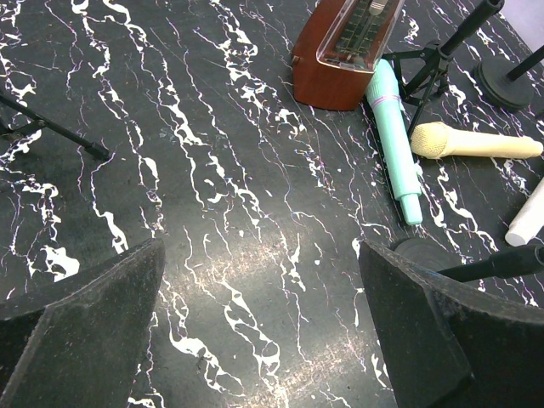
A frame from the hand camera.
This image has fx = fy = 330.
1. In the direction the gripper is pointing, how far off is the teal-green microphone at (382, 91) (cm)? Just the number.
32
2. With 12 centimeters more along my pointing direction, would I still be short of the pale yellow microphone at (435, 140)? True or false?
true
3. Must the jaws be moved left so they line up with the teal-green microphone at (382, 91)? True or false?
false
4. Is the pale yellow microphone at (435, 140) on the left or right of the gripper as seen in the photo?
right
